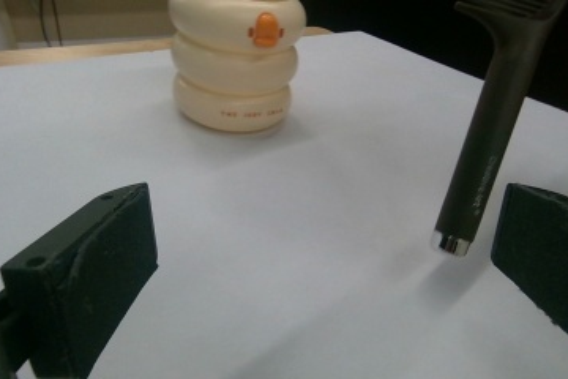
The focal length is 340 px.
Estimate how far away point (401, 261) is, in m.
0.204
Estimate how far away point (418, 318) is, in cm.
17.5
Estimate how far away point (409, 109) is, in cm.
38.2
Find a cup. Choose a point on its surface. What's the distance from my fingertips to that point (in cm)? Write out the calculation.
Where the fingertips would meet: at (317, 195), depth: about 11.2 cm
Cup: at (232, 71), depth: about 24.7 cm
Ahead = object depth - fingertip depth = 24.7 - 11.2 = 13.5 cm
Right of the fingertips: about -4.9 cm
Down from the fingertips: about -8.7 cm
Distance = sqrt(ahead^2 + right^2 + down^2) = sqrt(13.5^2 + (-4.9)^2 + (-8.7)^2) = 16.8 cm
